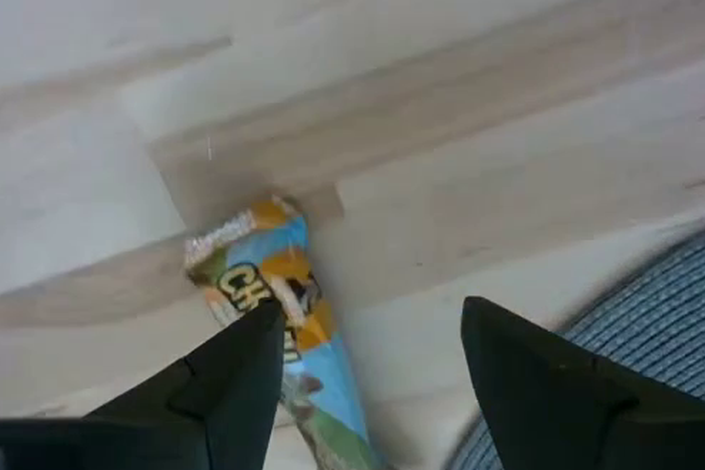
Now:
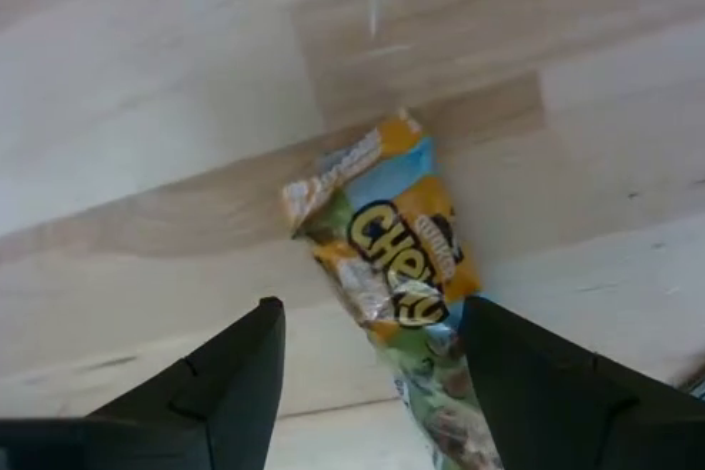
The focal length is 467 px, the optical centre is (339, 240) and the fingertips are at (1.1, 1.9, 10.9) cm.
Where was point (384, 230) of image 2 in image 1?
[246, 284]
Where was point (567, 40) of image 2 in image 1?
[349, 163]
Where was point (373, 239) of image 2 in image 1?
[236, 288]
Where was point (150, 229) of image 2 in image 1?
[56, 307]
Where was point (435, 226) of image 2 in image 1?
[287, 285]
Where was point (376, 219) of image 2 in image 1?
[240, 275]
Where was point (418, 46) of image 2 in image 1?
[247, 169]
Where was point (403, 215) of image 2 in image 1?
[263, 274]
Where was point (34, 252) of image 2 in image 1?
out of view
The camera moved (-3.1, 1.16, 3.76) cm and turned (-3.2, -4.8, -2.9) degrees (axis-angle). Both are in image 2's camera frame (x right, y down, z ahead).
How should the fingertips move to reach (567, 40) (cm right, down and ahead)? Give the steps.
Same point in image 1: (349, 163)
Lens distortion: small
Corrected for the turn = (349, 163) rotated by (3.2, 4.8, 2.9) degrees = (393, 137)
Disparity in x = 393 − 567 = -174 px
Pixels from centre = 393 − 339 = 54 px
Depth = (focal length × move right − pixels from centre × move ahead) / disparity = (467 × (-3.1) − 54 × 3.76) / (-174) = (-1447.7 − 203.04) / (-174) = -1650.74 / (-174) = 9.5 cm
Right of the camera = (x − centre x) × depth / focal length = (567 − 339) × 9.5 / 467 = 4.6 cm
Down from the camera = (y − centre y) × depth / focal length = (40 − 240) × 9.5 / 467 = -4.1 cm
Offset = (right, down, depth) − fingertips = (4.6, -4.1, 9.5) − (1.1, 1.9, 10.9) = (3.5, -6.0, -1.4) cm
Between the fingers? no
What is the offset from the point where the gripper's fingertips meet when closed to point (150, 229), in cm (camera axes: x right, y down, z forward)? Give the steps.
Same point in image 1: (56, 307)
Lens distortion: small
Corrected for the turn = (56, 307) rotated by (3.2, 4.8, 2.9) degrees = (106, 265)
Disparity in x = 106 − 150 = -44 px
Pixels from centre = 106 − 339 = -233 px
Depth = (focal length × move right − pixels from centre × move ahead) / disparity = (467 × (-3.1) − (-233) × 3.76) / (-44) = (-1447.7 − (-876.08)) / (-44) = -571.62 / (-44) = 13.0 cm
Right of the camera = (x − centre x) × depth / focal length = (150 − 339) × 13.0 / 467 = -5.3 cm
Down from the camera = (y − centre y) × depth / focal length = (229 − 240) × 13.0 / 467 = -0.3 cm
Offset = (right, down, depth) − fingertips = (-5.3, -0.3, 13.0) − (1.1, 1.9, 10.9) = (-6.4, -2.2, 2.1) cm
Between the fingers? no
